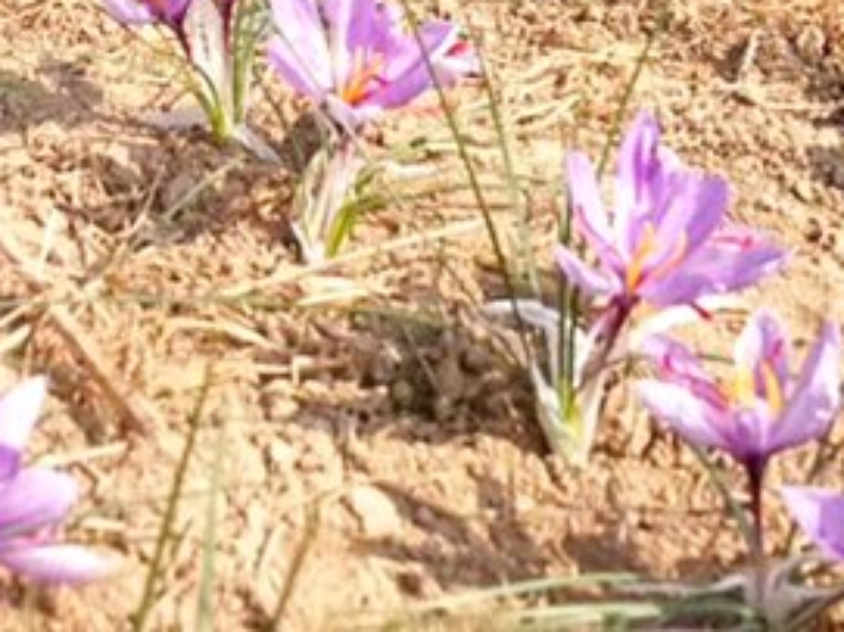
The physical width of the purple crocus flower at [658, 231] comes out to 58mm.
